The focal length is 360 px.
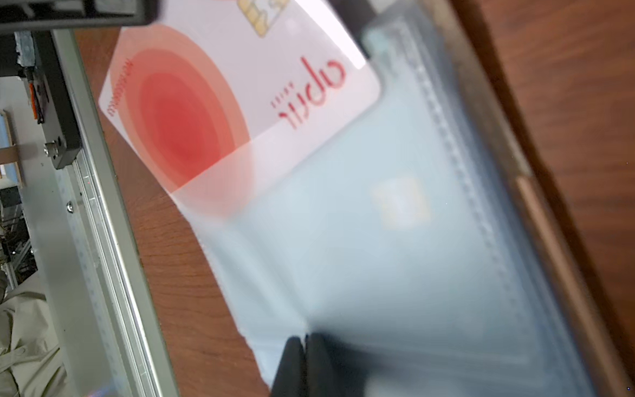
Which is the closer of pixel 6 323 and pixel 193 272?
pixel 193 272

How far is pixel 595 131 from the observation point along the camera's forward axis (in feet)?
0.159

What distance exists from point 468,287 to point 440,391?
0.026 metres

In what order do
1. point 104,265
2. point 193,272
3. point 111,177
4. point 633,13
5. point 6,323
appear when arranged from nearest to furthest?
point 633,13 < point 193,272 < point 111,177 < point 104,265 < point 6,323

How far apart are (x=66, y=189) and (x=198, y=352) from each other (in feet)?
0.691

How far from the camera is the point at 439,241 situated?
0.069 metres

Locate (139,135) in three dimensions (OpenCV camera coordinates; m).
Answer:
(-0.069, -0.023, 0.139)

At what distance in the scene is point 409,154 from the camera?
6.4 centimetres

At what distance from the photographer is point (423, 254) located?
7.2 centimetres

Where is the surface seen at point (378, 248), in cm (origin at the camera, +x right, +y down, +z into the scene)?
(1.3, 0.9, 7.8)

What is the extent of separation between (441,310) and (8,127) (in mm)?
637

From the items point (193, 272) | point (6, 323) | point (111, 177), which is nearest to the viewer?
point (193, 272)

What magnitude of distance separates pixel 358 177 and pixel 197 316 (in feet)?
0.432

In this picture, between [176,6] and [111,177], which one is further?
[111,177]

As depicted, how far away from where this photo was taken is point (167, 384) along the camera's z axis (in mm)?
247

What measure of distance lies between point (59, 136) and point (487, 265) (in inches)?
11.14

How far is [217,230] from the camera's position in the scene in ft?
0.414

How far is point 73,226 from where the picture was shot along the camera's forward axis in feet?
1.050

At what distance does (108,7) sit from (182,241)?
0.317 feet

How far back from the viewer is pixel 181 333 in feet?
0.646

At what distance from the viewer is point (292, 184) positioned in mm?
88

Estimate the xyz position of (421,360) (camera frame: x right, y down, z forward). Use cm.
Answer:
(2.2, 3.2, 8.3)

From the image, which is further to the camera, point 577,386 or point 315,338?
point 315,338
